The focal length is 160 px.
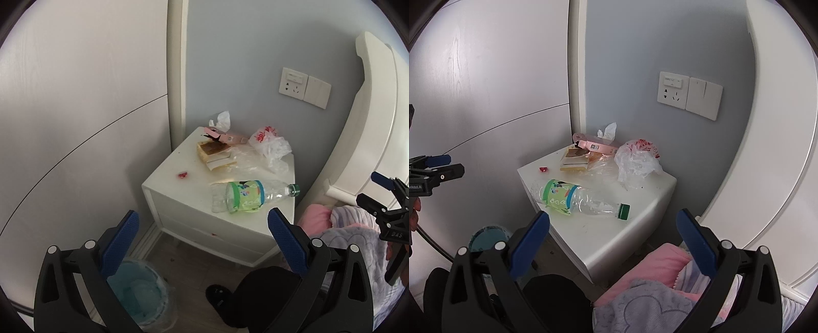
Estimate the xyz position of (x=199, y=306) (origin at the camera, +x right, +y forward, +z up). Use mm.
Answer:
(-12, 529, -625)

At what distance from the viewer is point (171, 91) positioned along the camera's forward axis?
0.525m

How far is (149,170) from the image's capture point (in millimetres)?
580

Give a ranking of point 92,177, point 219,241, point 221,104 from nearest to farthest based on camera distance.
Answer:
1. point 92,177
2. point 219,241
3. point 221,104

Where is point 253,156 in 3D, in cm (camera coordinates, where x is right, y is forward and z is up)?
(15.3, 45.4, 4.2)

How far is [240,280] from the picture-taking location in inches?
24.83

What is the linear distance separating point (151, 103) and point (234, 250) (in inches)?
20.50

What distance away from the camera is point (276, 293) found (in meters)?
0.223

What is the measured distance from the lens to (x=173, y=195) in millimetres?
357

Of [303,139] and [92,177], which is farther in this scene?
[303,139]

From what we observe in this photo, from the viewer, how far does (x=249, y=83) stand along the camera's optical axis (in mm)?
428

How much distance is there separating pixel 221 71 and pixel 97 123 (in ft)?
1.314

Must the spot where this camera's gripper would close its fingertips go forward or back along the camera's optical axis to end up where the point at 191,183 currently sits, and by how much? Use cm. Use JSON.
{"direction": "forward", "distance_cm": 25.6}

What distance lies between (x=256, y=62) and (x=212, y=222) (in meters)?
0.465

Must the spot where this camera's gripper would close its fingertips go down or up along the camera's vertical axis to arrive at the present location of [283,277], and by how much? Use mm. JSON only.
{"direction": "down", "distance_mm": 196}

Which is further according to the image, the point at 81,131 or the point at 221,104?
the point at 221,104

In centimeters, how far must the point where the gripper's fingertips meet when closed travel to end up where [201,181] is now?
26.2

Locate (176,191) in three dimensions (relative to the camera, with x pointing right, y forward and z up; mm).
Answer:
(-60, 366, -49)

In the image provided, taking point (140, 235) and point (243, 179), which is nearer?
point (243, 179)

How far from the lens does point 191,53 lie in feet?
1.416

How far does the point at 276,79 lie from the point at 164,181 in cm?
43.9

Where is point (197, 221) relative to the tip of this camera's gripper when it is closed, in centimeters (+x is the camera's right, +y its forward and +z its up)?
(-1.2, 25.0, -9.0)

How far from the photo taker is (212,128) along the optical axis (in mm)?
441

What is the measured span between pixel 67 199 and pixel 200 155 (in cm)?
37.1

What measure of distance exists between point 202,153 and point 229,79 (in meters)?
0.265

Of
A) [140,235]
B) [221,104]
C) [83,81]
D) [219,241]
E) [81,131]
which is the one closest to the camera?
[83,81]

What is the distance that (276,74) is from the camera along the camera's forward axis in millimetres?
371
